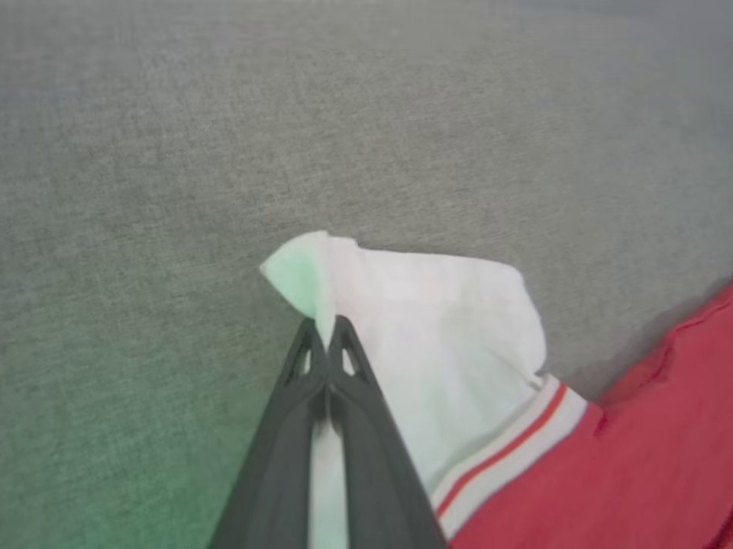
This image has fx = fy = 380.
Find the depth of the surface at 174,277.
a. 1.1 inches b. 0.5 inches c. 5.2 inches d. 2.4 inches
c
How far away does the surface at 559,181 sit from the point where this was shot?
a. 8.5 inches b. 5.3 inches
a
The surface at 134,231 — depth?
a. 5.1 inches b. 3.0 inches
a
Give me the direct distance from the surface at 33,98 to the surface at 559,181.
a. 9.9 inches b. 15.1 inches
a
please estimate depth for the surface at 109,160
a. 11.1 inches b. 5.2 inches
b
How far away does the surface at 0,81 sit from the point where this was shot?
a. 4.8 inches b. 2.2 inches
a
